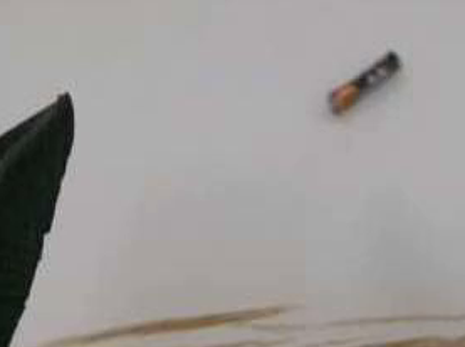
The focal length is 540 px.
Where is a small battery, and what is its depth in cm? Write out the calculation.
Location: (363, 82)
Opposite edges: (329, 107), (400, 59)
Apparent span = sqrt((400 - 329)^2 + (107 - 59)^2) = 86 px
Real span ≈ 4.3 cm
Depth = focal length * real span / apparent span = 540 * 4.3 / 86 = 27.0 cm
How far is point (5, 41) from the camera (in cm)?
38.1
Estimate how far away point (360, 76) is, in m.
0.28
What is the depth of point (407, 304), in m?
0.22
